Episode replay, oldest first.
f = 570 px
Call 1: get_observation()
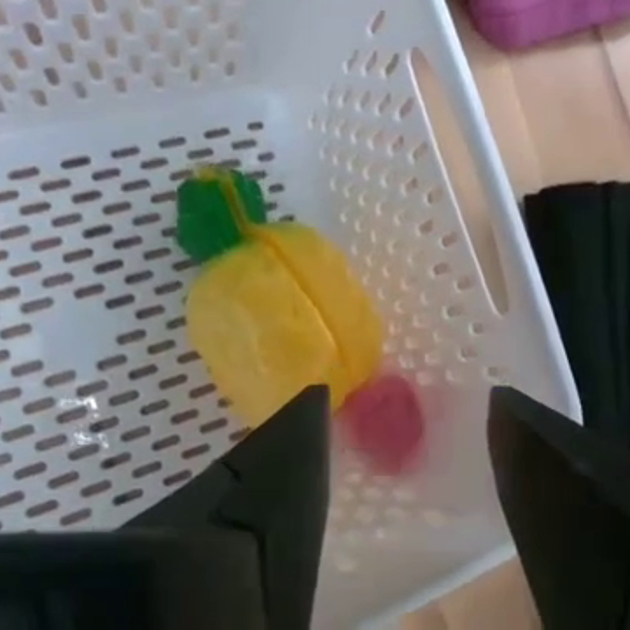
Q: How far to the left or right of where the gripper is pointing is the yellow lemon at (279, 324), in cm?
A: Left: 3.6 cm.
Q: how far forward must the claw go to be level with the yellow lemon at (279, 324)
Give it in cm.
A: 5.1 cm.
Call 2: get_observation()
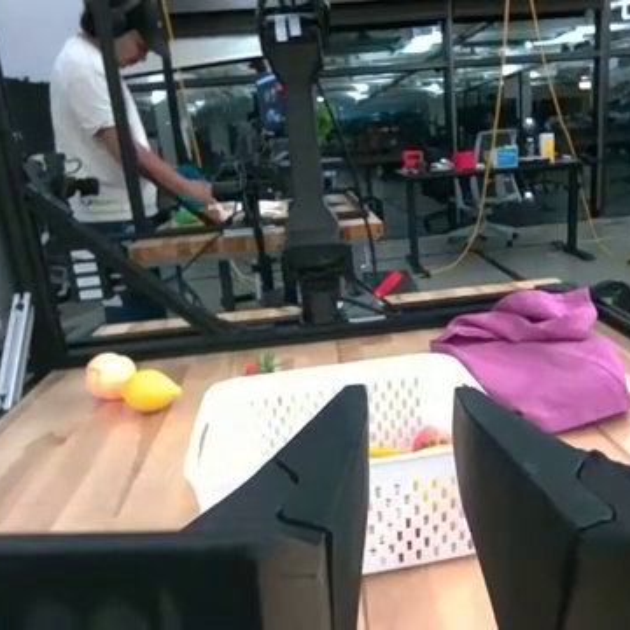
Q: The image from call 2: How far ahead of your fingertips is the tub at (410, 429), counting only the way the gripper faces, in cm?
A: 31.3 cm.
